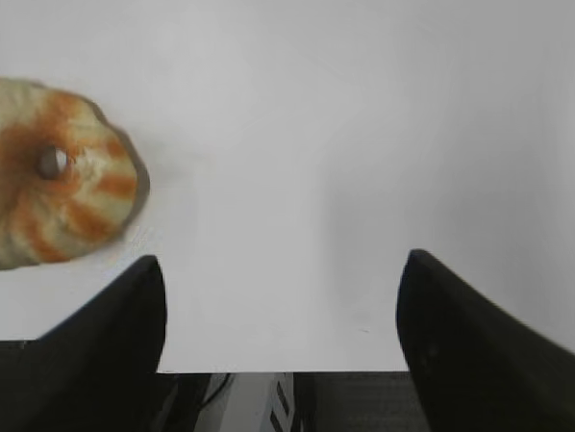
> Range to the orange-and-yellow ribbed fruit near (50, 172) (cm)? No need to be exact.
26 centimeters
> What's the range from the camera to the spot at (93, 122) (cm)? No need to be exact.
26 centimeters
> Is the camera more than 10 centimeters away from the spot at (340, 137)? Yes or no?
Yes
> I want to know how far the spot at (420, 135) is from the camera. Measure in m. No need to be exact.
0.26 meters
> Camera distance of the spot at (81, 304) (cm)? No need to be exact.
30 centimeters
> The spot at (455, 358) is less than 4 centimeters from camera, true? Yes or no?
No
